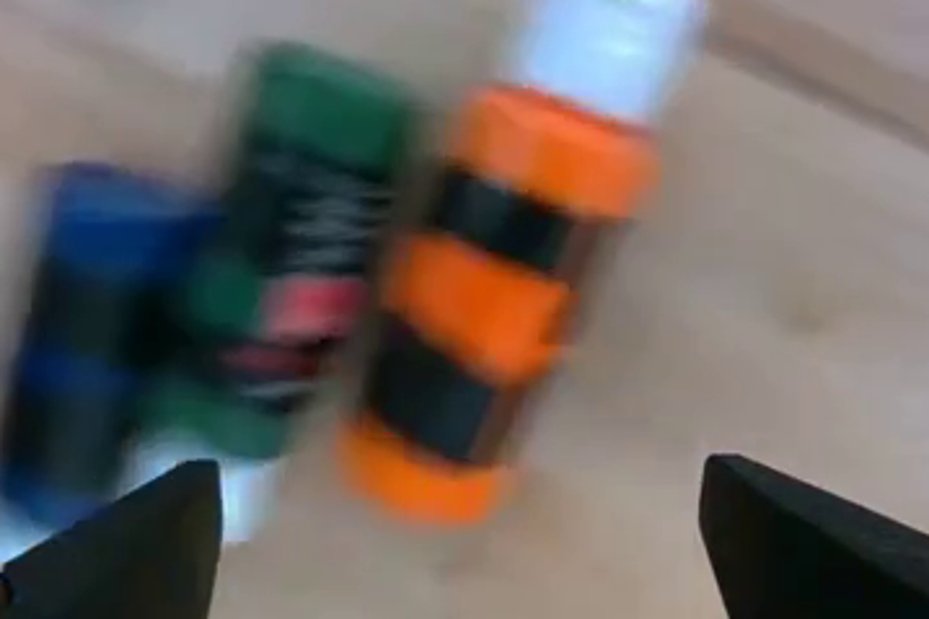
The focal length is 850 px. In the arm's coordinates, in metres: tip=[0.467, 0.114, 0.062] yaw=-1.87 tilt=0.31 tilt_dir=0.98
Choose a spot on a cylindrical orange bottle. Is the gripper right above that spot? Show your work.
Cylindrical orange bottle: pixel (500, 242)
Where the gripper would land: (533, 397)
Gap right in the picture ≈ -0.006 m
Gap up in the picture ≈ 0.027 m
Picture right, in the arm's axes = (cos(yaw), sin(yaw)) = (cos(-1.87), sin(-1.87)) = (-0.295, -0.956)
Picture up, in the arm's axes = (-sin(yaw), cos(yaw)) = (0.956, -0.295)
Move = gap right * picture right + gap up * picture up = -0.006 * (-0.295, -0.956) + 0.027 * (0.956, -0.295) = (0.028, -0.002) m
New position = tip + move = (0.467, 0.114) + (0.028, -0.002) = (0.495, 0.112) m
Length of the move = sqrt(0.028^2 + (-0.002)^2) = 0.028 m
Lined up (within 0.02 m)? 0.028 >= 0.02, so no
